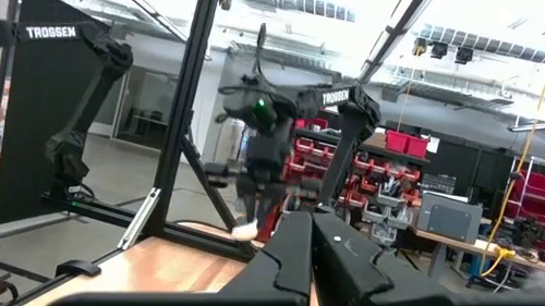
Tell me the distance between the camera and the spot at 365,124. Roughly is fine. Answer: 77 cm
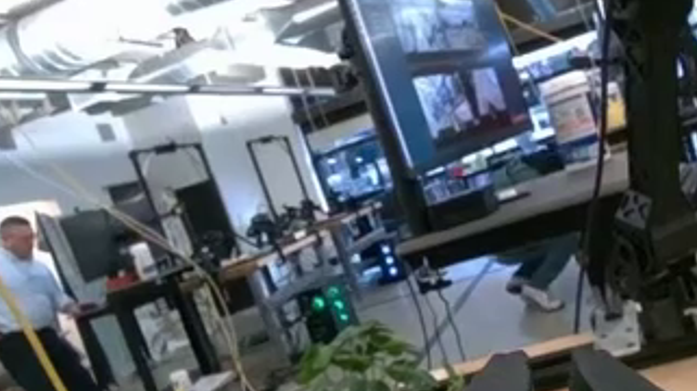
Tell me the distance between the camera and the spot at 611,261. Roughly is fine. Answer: 74 cm
